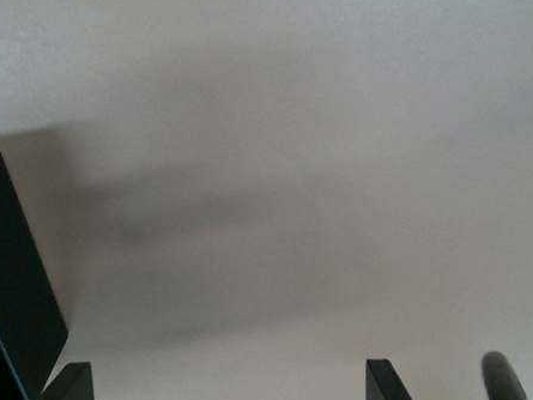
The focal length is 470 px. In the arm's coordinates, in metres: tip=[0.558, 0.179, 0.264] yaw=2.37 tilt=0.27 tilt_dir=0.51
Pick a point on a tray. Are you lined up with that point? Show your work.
Tray: pixel (6, 258)
Where the gripper would land: (268, 155)
Error right in the picture ≈ -0.222 m
Error up in the picture ≈ -0.074 m
Picture right, in the arm's axes = (cos(yaw), sin(yaw)) = (cos(2.37), sin(2.37)) = (-0.717, 0.697)
Picture up, in the arm's axes = (-sin(yaw), cos(yaw)) = (-0.697, -0.717)
Move = error right × picture right + error up × picture up = -0.222 × (-0.717, 0.697) + (-0.074) × (-0.697, -0.717) = (0.211, -0.102) m
Goal = tip + move = (0.558, 0.179) + (0.211, -0.102) = (0.769, 0.077) m
Length of the move = √(0.211² + (-0.102)²) = 0.234 m
Lined up (within 0.02 m)? 0.234 ≥ 0.02, so no
